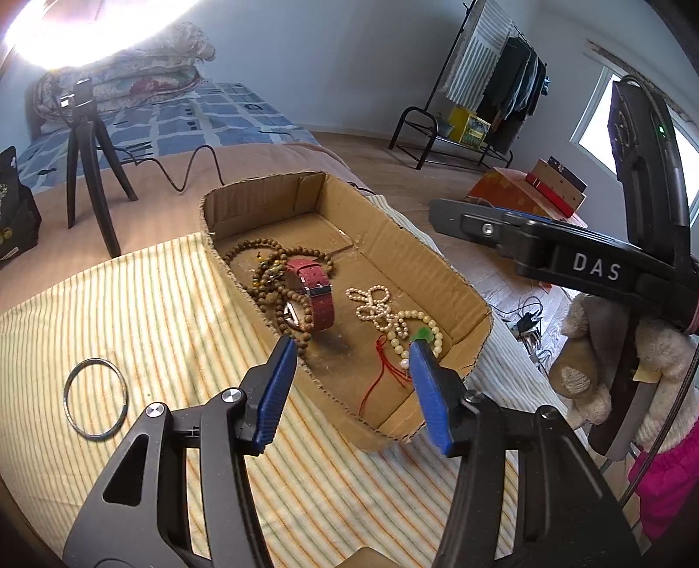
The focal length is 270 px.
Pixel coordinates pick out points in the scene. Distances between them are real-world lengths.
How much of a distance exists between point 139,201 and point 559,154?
3.25m

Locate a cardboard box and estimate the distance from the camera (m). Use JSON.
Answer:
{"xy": [441, 262], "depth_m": 0.259}

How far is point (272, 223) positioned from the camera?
0.31m

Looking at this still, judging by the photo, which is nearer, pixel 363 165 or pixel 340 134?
pixel 363 165

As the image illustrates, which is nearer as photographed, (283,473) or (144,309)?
(283,473)

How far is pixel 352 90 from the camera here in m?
1.52

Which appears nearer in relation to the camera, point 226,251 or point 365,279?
point 226,251

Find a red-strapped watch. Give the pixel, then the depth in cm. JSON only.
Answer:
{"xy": [317, 291], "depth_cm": 19.0}

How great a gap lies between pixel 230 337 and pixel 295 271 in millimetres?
78

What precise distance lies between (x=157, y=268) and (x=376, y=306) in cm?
22.2

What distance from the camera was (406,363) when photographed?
0.22 m

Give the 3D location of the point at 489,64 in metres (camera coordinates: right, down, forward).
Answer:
(1.025, -1.569, 1.328)

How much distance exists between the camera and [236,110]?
2.273 ft

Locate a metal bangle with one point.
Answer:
[96,398]

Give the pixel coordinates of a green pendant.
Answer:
(426, 334)

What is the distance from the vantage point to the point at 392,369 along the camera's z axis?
222 millimetres

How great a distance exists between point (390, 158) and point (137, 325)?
1732 millimetres

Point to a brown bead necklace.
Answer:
[271, 271]

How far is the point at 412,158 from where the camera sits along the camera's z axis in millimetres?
1810

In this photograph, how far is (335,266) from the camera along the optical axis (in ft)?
0.95

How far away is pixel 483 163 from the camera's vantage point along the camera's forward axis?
267.3 centimetres

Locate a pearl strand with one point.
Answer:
(374,302)

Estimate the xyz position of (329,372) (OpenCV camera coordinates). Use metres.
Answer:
(-0.017, 0.076, 0.205)
